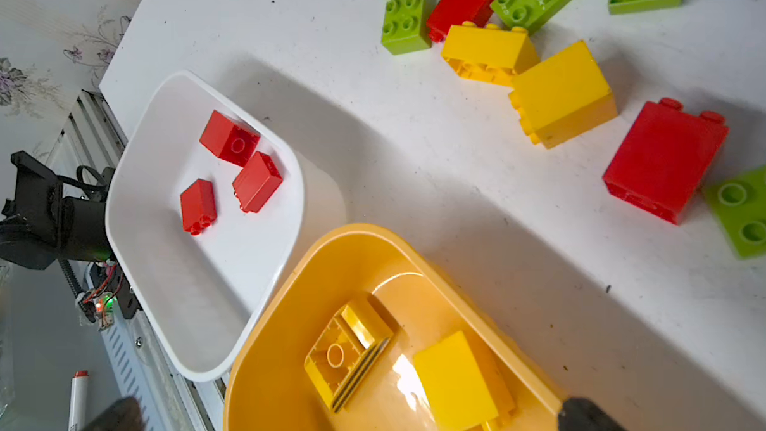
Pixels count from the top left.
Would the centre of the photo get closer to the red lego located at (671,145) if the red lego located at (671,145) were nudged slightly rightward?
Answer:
no
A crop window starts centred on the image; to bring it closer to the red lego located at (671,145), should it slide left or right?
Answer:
right
